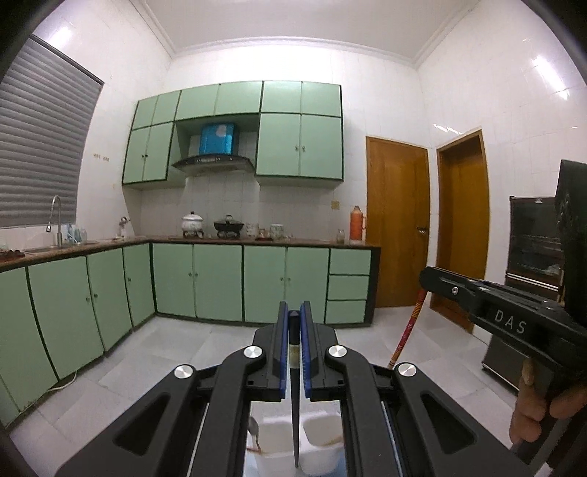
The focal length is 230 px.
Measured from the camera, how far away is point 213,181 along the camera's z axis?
2.312 m

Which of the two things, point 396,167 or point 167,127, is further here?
point 396,167

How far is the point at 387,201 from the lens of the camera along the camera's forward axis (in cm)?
238.8

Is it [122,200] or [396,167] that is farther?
[396,167]

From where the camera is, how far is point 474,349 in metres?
1.309

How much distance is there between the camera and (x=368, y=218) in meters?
2.401

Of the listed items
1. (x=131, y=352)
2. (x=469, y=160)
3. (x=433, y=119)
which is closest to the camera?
(x=131, y=352)

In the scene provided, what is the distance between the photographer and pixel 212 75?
6.948 ft

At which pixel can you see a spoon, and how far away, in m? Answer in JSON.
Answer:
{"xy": [254, 429], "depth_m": 0.255}

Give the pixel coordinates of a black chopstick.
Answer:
[294,404]

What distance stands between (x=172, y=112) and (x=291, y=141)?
133.3 cm

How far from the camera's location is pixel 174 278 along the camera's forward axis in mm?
1879

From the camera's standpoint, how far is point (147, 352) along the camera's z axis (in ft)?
4.164

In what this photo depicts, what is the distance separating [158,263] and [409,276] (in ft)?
9.164

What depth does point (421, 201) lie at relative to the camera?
240.2 cm

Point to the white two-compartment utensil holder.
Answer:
[319, 451]

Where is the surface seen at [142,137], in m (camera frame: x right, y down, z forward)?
(-1.622, -1.212, 1.798)

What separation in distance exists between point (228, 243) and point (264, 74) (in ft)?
7.028

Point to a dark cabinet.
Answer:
[532, 257]

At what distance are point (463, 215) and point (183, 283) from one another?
9.937 ft

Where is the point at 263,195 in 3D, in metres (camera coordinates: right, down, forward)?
(-0.322, -0.574, 2.346)
